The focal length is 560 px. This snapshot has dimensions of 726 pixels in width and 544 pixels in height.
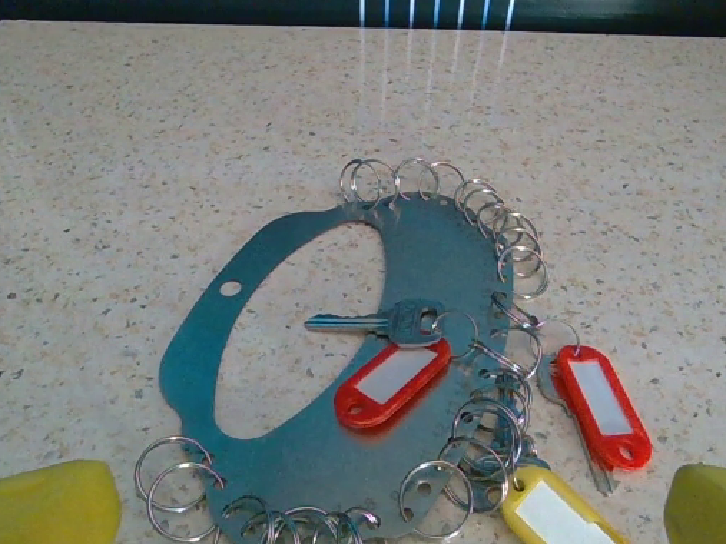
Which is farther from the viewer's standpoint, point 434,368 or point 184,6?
point 184,6

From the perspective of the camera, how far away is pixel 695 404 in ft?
0.63

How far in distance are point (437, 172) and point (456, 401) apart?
0.441ft

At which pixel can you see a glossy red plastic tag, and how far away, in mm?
[393, 382], 194 mm

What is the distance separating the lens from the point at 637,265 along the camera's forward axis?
0.785ft

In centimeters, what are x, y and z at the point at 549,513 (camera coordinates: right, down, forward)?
(5.5, 7.2, 16.1)

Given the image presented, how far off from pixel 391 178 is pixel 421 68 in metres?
0.12

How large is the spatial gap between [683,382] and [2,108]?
14.79 inches

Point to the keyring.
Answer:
[428, 254]

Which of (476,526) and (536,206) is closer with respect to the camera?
(476,526)

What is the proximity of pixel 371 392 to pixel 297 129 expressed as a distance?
17.6 cm

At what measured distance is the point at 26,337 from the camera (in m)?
0.21

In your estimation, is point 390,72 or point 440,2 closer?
point 390,72

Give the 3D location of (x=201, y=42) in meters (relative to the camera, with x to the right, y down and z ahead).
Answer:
(-0.111, -0.157, 0.389)

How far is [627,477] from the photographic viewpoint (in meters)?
0.17

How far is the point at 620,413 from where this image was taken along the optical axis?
7.33 inches

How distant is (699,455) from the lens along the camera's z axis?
17.8 cm

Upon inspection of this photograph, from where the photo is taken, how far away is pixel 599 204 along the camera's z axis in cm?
26.9

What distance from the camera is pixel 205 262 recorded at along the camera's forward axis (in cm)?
24.0
